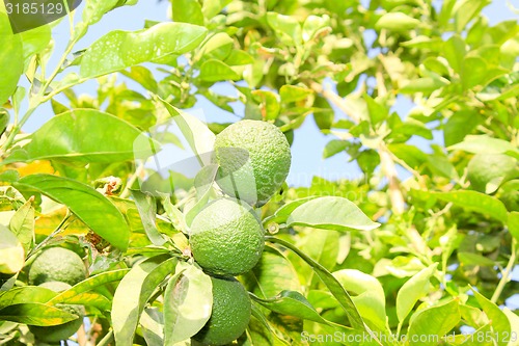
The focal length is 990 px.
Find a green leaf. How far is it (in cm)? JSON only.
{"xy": [139, 47], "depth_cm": 69.2}
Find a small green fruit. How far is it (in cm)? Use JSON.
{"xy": [226, 237], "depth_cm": 66.7}
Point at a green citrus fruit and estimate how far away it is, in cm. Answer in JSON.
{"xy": [251, 160], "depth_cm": 69.4}
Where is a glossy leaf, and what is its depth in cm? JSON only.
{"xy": [84, 139], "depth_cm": 65.3}
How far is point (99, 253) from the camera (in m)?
0.736
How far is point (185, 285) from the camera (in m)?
0.657
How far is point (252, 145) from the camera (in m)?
0.696
